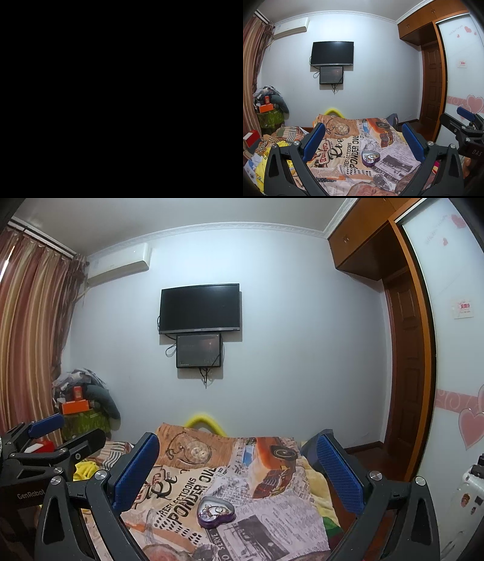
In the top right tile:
Quick one: the printed blanket seen at (348, 150) nearer the lens than the dark television seen at (332, 53)? Yes or no? yes
Let me know the depth of the white wall seen at (378, 75). (Unit: metres) No need to be exact. roughly 1.7 m
depth of the purple heart-shaped jewelry box seen at (370, 158)
(Unit: metres) No need to be exact. roughly 0.4 m
From the camera's point of view, how much farther is point (423, 38) than point (296, 134)? (Unit: metres) No need to be exact. roughly 0.6 m
Looking at this photo, what's the depth of point (314, 56)? (Unit: metres) No need to be exact. roughly 1.3 m
Work out how far point (380, 70) is from the camera's viewpoint. (Unit: metres) No need to be exact. roughly 1.7 m
